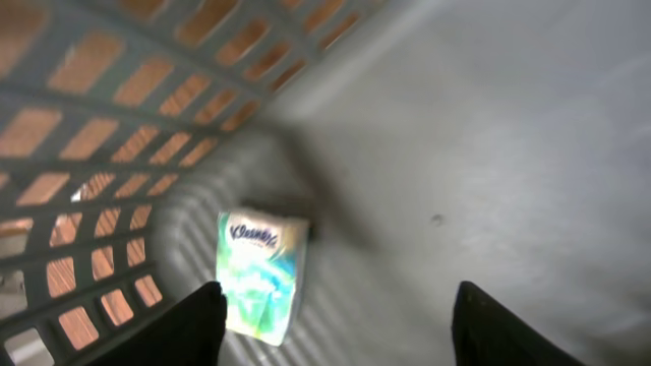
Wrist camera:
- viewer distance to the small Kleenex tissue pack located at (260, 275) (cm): 19.3
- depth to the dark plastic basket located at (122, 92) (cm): 12.6
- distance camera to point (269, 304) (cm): 19.4
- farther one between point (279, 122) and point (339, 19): point (279, 122)
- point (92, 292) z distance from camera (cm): 19.0
